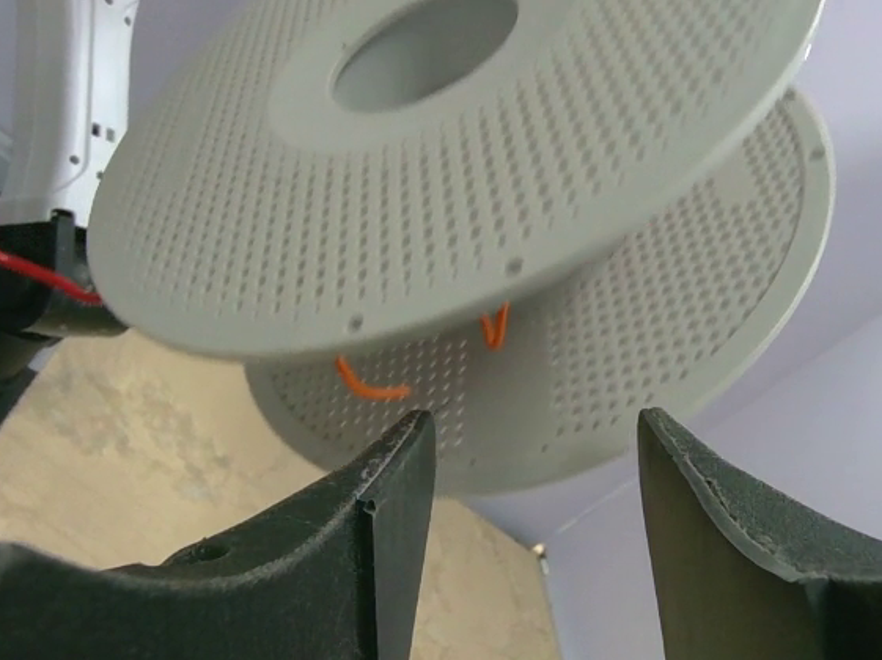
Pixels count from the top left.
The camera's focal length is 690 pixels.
camera-to-perforated disc @ column 360, row 186 distance ... 15 cm.
the perforated disc @ column 360, row 186 sideways distance from gripper ... Left: 4 cm.
